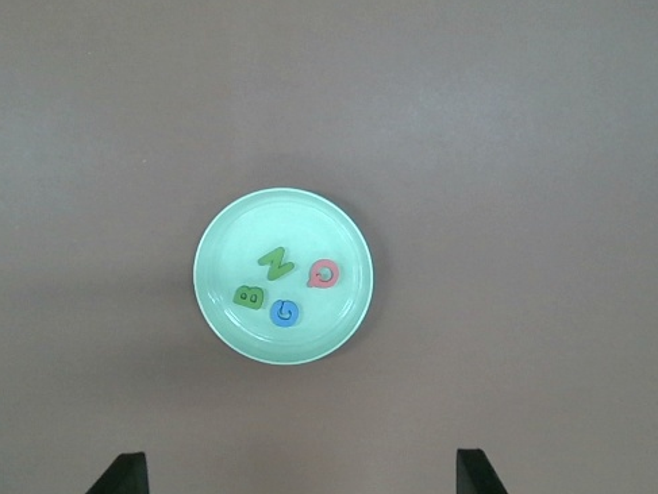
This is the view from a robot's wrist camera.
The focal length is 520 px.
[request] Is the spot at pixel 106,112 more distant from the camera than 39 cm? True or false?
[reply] True.
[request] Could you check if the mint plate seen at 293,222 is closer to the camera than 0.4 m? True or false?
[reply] False.
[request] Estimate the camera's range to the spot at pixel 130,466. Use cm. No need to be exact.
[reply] 14
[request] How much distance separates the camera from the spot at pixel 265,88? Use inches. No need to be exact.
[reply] 23
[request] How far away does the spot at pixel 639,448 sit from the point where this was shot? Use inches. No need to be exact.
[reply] 24
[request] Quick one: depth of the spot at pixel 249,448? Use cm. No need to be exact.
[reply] 63
